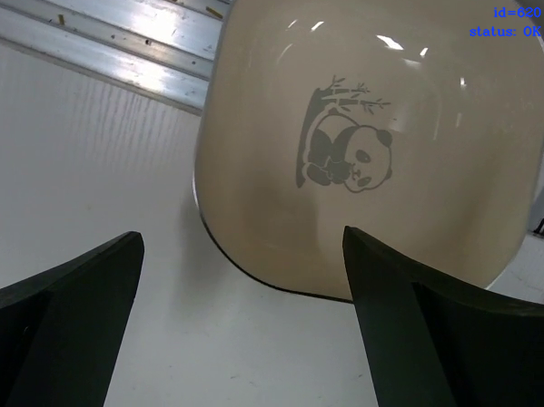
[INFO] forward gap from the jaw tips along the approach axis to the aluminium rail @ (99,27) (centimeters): 8.6
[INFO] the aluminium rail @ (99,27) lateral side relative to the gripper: left
